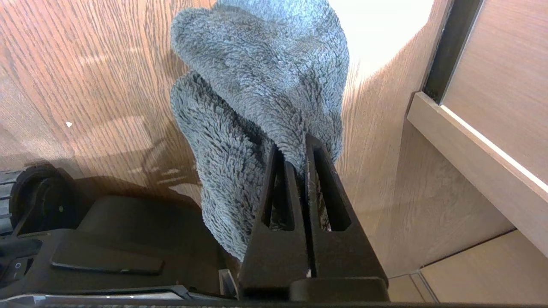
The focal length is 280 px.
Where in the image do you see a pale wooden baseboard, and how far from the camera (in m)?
(475, 141), 0.383 m

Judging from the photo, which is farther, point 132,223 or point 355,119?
point 355,119

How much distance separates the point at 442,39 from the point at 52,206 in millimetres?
667

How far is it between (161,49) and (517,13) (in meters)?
0.447

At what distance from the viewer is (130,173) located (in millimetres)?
496

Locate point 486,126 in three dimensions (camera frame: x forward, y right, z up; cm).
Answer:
(38.1, 30.0, 3.4)

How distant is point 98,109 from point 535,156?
1.914ft

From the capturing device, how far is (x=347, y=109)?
0.516m

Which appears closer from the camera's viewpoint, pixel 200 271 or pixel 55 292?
pixel 55 292

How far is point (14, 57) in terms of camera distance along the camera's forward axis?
0.349 metres

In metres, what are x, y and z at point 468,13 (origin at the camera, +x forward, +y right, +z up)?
(0.385, 0.278, 0.195)

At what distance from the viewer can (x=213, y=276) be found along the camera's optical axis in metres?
0.445

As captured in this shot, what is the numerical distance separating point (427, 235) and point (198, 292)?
0.832m

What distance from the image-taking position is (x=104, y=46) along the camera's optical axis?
0.361 metres

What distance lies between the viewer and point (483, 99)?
0.381m

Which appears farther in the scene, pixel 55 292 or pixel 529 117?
pixel 529 117

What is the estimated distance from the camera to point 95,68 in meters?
0.375

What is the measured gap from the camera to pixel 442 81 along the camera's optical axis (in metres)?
0.458
